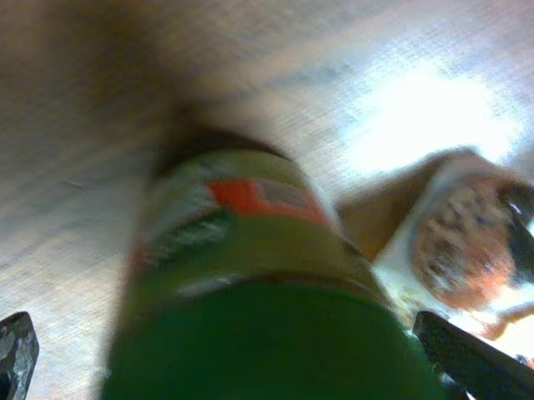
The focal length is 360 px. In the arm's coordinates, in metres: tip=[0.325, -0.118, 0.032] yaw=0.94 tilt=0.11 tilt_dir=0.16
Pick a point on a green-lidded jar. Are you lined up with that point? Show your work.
Green-lidded jar: pixel (257, 321)
Going straight down, the gripper lands at: (216, 237)
Offset right in the image ≈ 0.003 m
Offset up in the image ≈ 0.033 m (measured parallel to the ground, though from here the point appears below the landing spot)
Image right, in the arm's axes = (cos(yaw), sin(yaw)) = (cos(0.94), sin(0.94)) = (0.590, 0.808)
Image up, in the arm's axes = (-sin(yaw), cos(yaw)) = (-0.808, 0.590)
Move = offset right × image right + offset up × image up = 0.003 × (0.590, 0.808) + 0.033 × (-0.808, 0.590) = (-0.025, 0.022) m
New position = tip + move = (0.325, -0.118) + (-0.025, 0.022) = (0.300, -0.096) m
Distance to move = √((-0.025)² + 0.022²) = 0.033 m
Lined up (within 0.02 m)? 0.033 ≥ 0.02, so no
